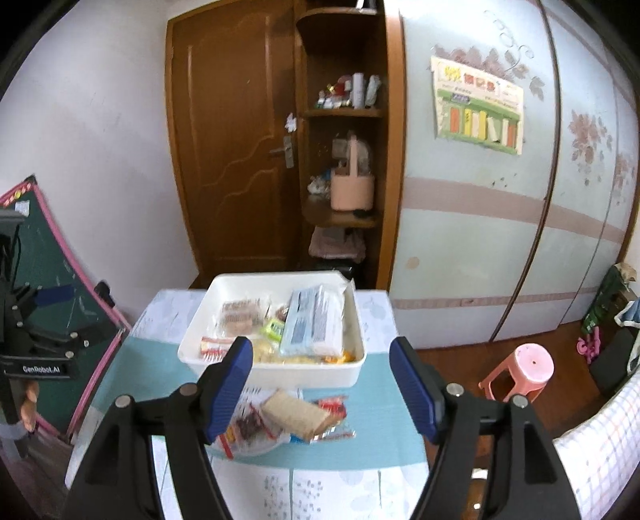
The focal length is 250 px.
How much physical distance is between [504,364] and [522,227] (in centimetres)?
62.3

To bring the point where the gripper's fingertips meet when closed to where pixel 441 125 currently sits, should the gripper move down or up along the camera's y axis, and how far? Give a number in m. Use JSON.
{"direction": "up", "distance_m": 0.529}

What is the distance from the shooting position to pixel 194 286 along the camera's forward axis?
167.5 cm

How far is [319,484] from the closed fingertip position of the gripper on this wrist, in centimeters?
28.7

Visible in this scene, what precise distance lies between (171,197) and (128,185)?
41.2 cm

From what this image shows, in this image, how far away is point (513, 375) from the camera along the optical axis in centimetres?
74.1

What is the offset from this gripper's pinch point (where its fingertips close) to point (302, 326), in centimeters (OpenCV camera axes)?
(-3.5, 5.9, 31.8)

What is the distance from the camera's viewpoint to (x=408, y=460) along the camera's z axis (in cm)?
27.3

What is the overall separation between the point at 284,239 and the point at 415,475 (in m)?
1.505

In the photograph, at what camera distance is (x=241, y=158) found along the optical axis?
1.305m

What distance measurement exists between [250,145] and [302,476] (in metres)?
1.505

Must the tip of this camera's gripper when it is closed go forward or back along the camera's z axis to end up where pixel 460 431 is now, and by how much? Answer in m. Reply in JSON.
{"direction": "back", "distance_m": 0.079}

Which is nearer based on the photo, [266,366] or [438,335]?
[266,366]

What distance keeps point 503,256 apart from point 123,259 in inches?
72.78

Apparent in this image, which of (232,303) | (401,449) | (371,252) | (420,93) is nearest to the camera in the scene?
(401,449)

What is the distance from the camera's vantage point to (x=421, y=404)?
71mm

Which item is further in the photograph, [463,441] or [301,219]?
[301,219]

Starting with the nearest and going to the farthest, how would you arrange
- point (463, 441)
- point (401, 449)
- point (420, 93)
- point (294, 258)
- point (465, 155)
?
point (463, 441), point (401, 449), point (420, 93), point (465, 155), point (294, 258)

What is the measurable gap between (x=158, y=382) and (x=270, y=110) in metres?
1.380

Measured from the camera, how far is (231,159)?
1.308 meters

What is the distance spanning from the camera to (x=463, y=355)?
1.168 meters

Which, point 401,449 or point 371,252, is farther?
point 371,252

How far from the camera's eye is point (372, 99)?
660 mm

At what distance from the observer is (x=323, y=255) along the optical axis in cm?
118.2

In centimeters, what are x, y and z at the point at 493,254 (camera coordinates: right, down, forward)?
(76.3, -9.3, 87.9)

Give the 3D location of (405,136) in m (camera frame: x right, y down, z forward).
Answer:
(0.269, -0.443, 0.658)

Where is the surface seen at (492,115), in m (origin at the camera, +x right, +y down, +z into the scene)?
(0.606, -0.563, 0.562)
